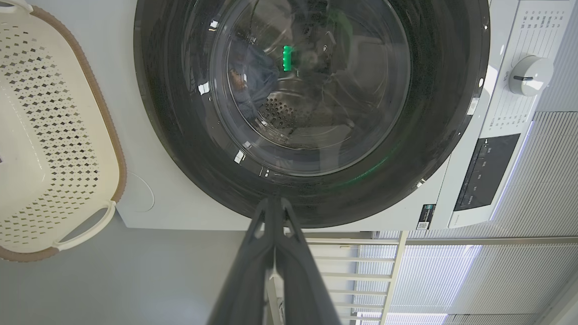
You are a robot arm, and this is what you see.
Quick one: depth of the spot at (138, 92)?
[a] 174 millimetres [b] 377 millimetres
b
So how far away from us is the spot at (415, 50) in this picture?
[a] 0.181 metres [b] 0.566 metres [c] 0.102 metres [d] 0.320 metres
d
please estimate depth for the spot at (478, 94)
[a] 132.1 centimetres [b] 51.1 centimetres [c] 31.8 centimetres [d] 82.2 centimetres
c
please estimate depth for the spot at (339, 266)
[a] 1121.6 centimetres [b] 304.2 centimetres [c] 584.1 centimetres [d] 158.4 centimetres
d
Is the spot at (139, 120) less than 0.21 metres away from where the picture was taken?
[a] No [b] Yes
a
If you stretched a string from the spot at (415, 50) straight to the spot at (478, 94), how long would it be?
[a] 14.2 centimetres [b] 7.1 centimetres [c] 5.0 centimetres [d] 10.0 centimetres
d
